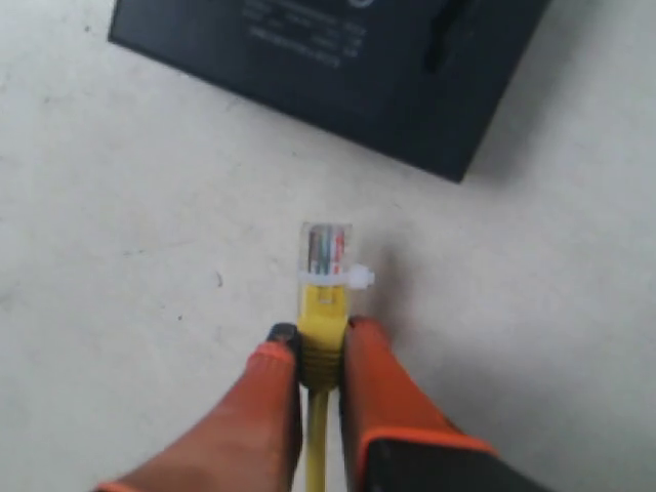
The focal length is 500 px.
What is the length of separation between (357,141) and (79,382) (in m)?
0.124

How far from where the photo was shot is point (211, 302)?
0.144 m

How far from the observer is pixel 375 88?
0.101 m

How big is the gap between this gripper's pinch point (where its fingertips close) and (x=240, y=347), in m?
0.035

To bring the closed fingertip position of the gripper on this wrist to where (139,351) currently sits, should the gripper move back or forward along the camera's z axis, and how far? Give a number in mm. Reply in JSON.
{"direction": "forward", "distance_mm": 34}

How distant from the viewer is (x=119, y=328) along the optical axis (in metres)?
0.155

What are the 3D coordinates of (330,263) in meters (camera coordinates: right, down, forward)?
(0.001, 0.008, 0.108)

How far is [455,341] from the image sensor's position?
0.129 meters

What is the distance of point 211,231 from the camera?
139mm

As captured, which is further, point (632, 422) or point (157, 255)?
point (157, 255)

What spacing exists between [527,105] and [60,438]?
175mm

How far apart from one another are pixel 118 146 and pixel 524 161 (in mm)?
105

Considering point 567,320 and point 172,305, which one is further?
point 172,305

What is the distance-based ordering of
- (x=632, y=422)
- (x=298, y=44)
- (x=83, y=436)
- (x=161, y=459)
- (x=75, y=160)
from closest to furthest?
(x=161, y=459)
(x=298, y=44)
(x=632, y=422)
(x=75, y=160)
(x=83, y=436)

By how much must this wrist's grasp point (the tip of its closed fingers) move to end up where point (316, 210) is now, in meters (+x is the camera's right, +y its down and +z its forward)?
(-0.002, -0.036, 0.010)

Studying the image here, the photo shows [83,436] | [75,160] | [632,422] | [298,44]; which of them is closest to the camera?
[298,44]

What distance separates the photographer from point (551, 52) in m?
0.109

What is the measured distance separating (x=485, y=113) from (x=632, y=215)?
4.4cm

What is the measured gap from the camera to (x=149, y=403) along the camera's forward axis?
0.158 meters

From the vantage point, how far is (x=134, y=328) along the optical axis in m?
0.153

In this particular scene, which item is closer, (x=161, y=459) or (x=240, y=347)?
(x=161, y=459)

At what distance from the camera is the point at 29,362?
167mm

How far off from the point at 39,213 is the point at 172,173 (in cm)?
4.7

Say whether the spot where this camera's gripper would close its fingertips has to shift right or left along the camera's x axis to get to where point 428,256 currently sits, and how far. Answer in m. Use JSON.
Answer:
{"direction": "right", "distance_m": 0.026}

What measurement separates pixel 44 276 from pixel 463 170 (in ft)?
0.426

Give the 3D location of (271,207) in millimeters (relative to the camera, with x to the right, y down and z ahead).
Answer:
(-15, -5, 133)

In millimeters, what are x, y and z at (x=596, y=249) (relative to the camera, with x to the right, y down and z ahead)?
(61, 5, 116)
